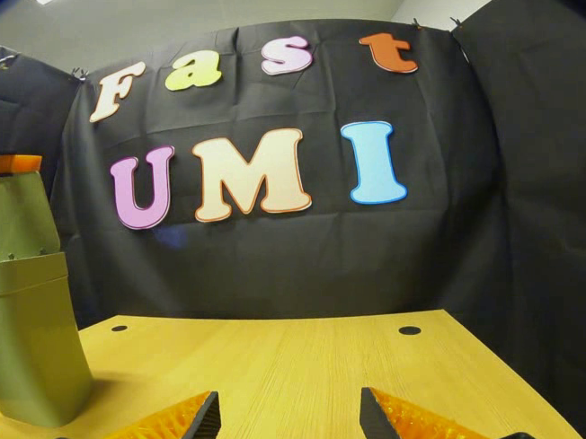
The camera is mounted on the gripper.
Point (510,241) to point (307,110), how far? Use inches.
I'd say 29 in.
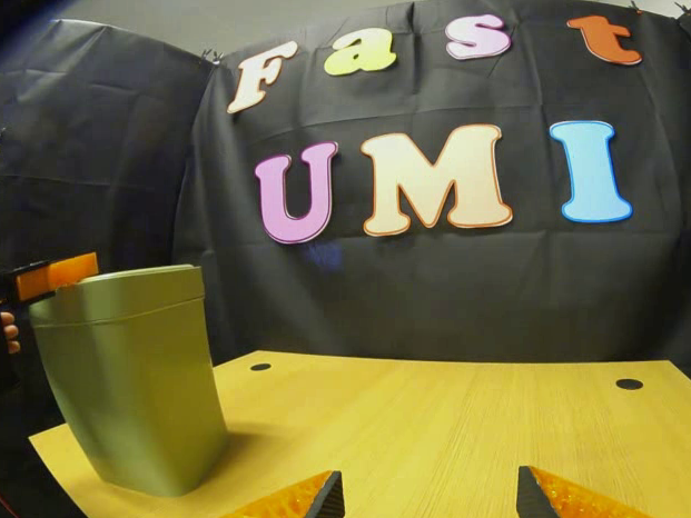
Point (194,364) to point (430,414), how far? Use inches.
I'd say 13 in.
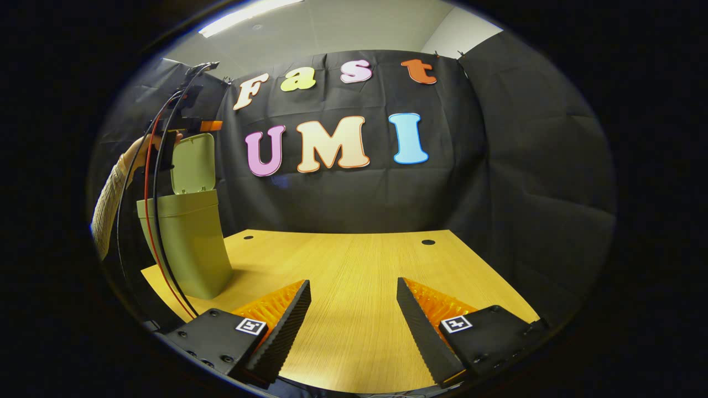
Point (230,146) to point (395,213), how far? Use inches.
I'd say 42 in.
